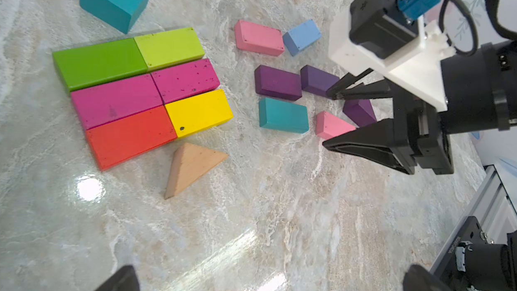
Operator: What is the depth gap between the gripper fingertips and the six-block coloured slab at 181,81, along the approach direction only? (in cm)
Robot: 18.1 cm
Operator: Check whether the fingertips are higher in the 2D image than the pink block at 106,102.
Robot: No
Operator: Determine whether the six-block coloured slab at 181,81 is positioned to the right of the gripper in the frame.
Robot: No
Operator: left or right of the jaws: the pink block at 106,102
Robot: Left
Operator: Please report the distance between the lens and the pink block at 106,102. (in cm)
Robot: 21.6 cm
